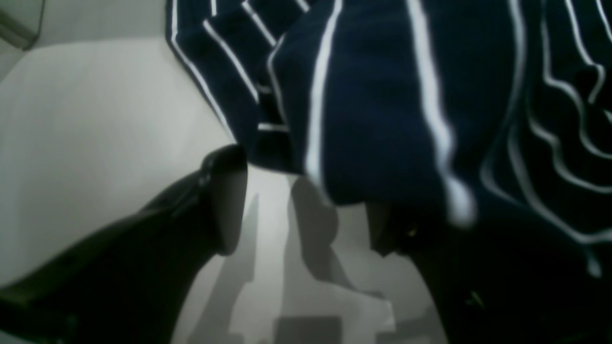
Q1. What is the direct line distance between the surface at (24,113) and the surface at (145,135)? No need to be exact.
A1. roughly 12 cm

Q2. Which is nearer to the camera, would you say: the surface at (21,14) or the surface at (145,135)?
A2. The surface at (145,135) is closer.

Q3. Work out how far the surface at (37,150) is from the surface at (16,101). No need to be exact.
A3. Approximately 6 cm.

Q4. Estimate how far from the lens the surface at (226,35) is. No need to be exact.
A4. About 17 cm.

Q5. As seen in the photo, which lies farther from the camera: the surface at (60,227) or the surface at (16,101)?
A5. The surface at (16,101) is further away.

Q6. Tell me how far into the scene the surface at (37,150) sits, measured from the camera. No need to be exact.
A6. Its depth is about 18 cm.

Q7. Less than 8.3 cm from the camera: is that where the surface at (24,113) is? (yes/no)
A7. no

